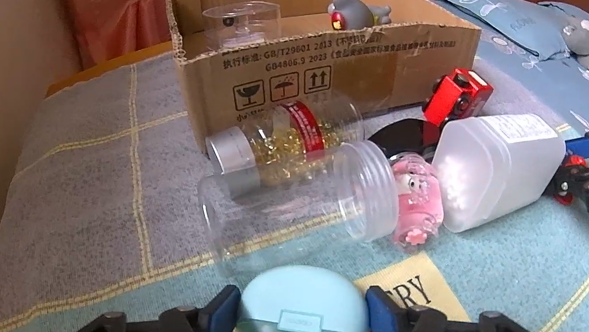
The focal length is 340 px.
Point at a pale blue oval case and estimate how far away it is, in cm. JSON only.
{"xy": [303, 294], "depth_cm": 13.5}
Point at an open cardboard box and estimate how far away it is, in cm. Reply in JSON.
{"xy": [330, 60], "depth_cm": 20.5}
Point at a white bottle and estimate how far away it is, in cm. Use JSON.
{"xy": [500, 168], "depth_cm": 15.1}
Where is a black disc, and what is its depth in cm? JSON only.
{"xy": [397, 137], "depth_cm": 21.7}
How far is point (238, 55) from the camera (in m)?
0.176
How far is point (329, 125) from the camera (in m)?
0.193
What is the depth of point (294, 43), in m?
0.186
